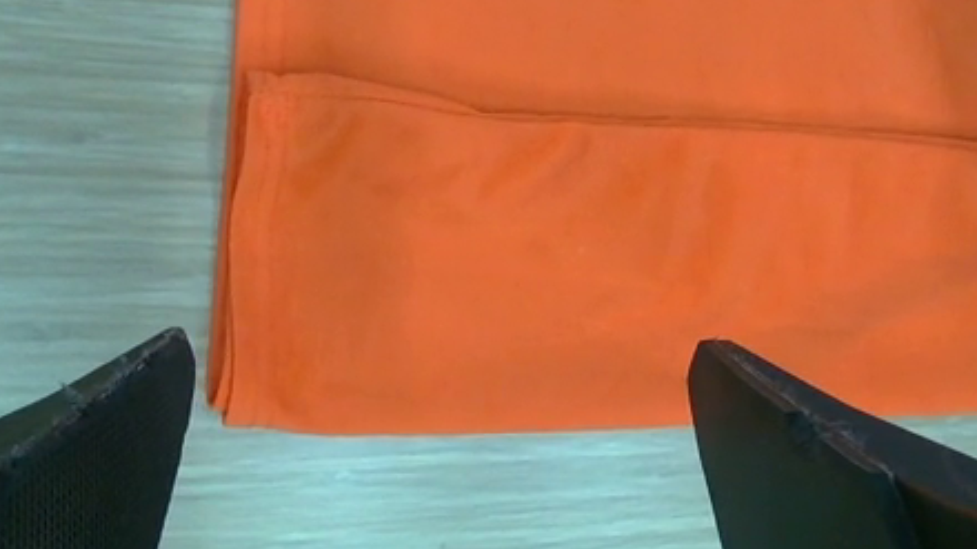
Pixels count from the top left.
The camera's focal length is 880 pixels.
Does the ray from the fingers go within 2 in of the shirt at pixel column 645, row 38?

no

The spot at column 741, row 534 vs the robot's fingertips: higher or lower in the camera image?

lower

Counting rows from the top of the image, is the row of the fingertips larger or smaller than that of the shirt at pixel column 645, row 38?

larger

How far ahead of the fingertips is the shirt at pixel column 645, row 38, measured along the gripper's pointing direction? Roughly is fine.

approximately 21 cm

